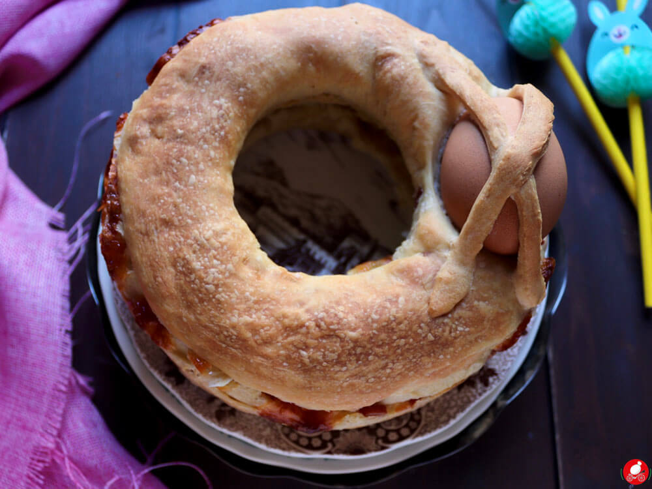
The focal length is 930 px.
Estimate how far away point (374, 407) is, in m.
0.38
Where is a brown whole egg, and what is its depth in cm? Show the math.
Pixel: (477, 170)
Endpoints: (448, 140), (554, 223)
Size in the image = √((554 − 448)² + (223 − 140)²) = 135 px
Actual size ≈ 5.3 cm
Depth = focal length × actual size ÷ size in the image = 930 × 5.3 ÷ 135 = 36.5 cm
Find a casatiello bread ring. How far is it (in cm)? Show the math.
Pixel: (296, 311)
Endpoints: (120, 122), (524, 321)
Size in the image = √((524 − 120)² + (321 − 122)²) = 450 px
Actual size ≈ 18.0 cm
Depth = focal length × actual size ÷ size in the image = 930 × 18.0 ÷ 450 = 37.2 cm
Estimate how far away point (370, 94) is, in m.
0.40
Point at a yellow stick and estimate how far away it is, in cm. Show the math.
Pixel: (595, 119)
Endpoints: (553, 38), (636, 204)
Size in the image = √((636 − 553)² + (204 − 38)²) = 186 px
Actual size ≈ 9.4 cm
Depth = focal length × actual size ÷ size in the image = 930 × 9.4 ÷ 186 = 47.0 cm
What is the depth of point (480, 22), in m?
0.49
